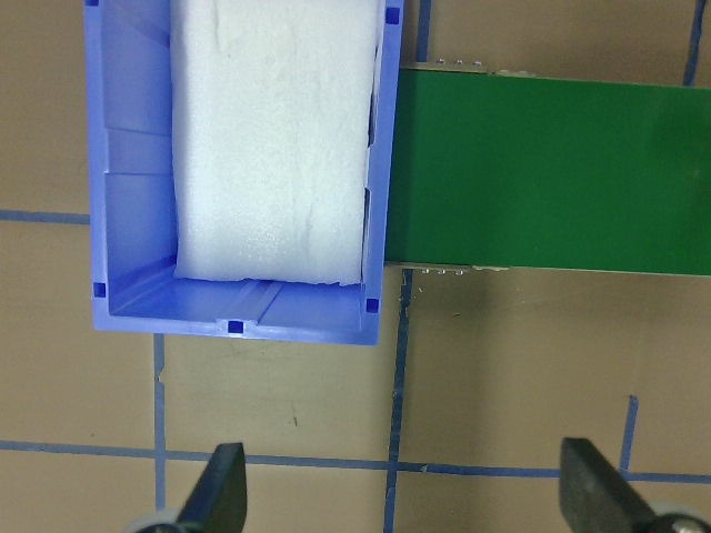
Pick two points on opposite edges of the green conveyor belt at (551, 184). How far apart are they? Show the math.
Real span ≈ 14.6 cm
Edges: (548, 267), (555, 80)
Span in pixels = sqrt((555 - 548)^2 + (267 - 80)^2) = 187 px
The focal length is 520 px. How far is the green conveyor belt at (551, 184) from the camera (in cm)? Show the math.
Distance from the camera = focal length * real span / span in pixels = 520 * 14.6 / 187 = 40.6 cm
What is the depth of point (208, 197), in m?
0.449
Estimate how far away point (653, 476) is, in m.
0.538
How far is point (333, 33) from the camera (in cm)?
42.7
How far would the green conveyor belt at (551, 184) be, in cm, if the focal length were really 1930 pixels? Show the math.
Distance from the camera = focal length * real span / span in pixels = 1930 * 14.6 / 187 = 150.7 cm
